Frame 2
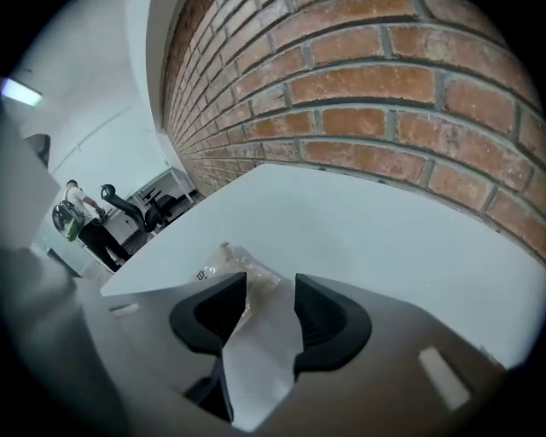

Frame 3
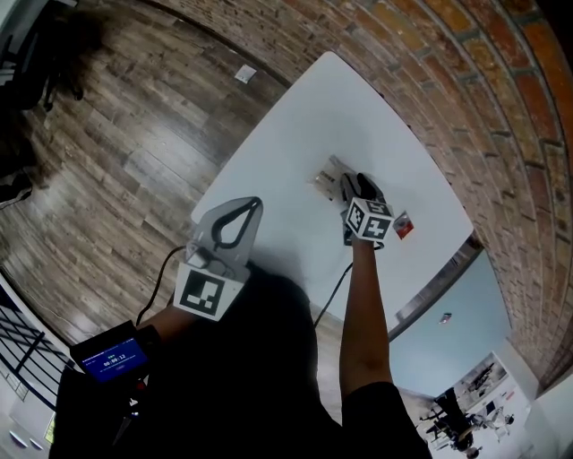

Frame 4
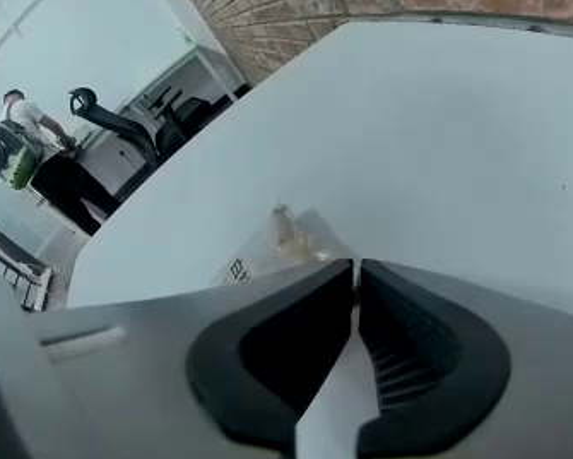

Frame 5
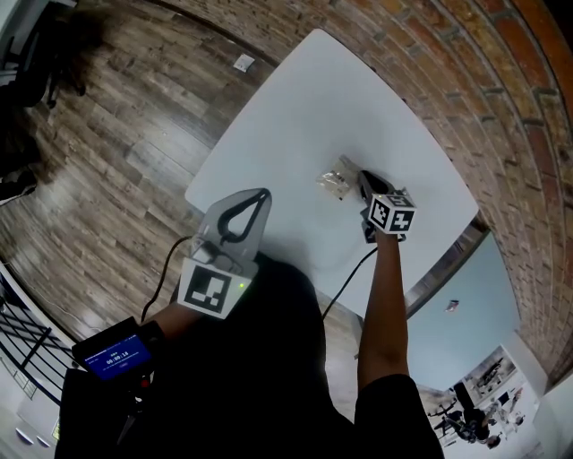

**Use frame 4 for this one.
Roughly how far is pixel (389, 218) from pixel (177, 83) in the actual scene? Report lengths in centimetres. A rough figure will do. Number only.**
260

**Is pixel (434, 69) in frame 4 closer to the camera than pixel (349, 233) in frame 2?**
nope

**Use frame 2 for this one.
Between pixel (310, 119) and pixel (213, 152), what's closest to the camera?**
pixel (310, 119)

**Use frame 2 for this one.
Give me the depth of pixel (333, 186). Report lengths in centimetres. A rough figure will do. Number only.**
20

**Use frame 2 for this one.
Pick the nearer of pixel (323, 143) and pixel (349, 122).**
pixel (349, 122)

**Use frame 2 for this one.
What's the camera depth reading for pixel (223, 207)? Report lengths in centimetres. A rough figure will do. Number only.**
24

